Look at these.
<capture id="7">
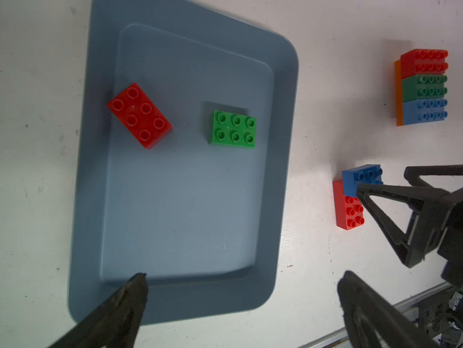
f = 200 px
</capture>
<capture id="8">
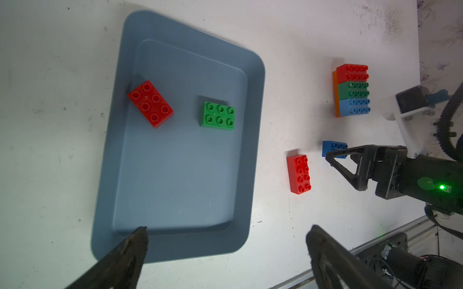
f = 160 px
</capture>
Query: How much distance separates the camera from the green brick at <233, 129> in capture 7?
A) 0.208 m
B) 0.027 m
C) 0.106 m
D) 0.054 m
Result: A) 0.208 m
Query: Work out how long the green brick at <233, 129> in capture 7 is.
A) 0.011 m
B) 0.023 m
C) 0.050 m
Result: C) 0.050 m
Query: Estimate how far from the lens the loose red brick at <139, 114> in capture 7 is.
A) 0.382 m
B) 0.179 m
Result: B) 0.179 m
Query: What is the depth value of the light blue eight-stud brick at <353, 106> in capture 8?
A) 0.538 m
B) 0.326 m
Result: B) 0.326 m
